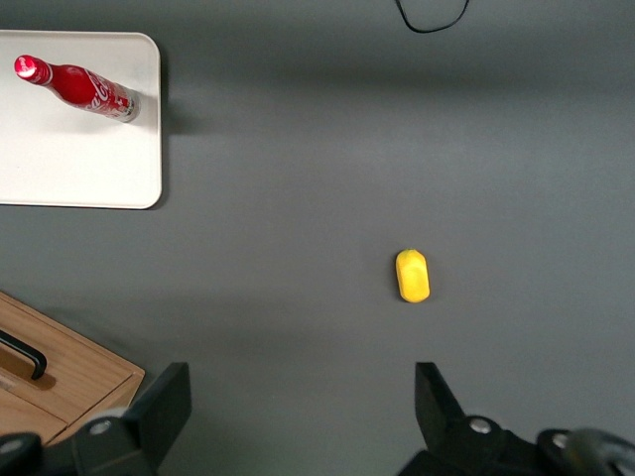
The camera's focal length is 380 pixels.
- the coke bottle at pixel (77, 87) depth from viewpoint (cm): 47.0
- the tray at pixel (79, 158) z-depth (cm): 61.0
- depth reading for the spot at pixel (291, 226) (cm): 60.6
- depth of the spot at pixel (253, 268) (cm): 61.6
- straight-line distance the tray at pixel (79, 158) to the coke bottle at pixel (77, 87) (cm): 17.4
